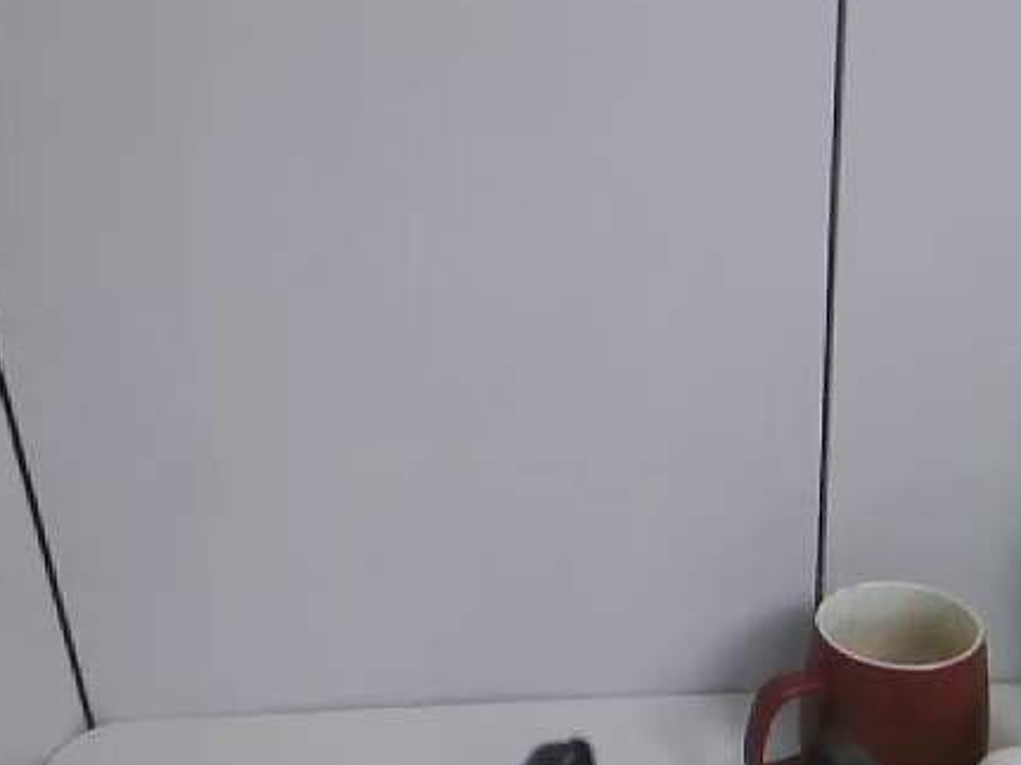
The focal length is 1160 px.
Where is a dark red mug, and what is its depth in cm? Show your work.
Location: (896, 673)
Opposite edges: (779, 675), (987, 709)
Apparent size = √((987 - 779)² + (709 - 675)²) = 211 px
Actual size ≈ 9.9 cm
Depth = focal length · actual size / apparent size = 1160 · 9.9 / 211 = 54.4 cm
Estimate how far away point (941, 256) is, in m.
0.564
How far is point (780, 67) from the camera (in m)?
0.525
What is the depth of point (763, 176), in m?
0.544
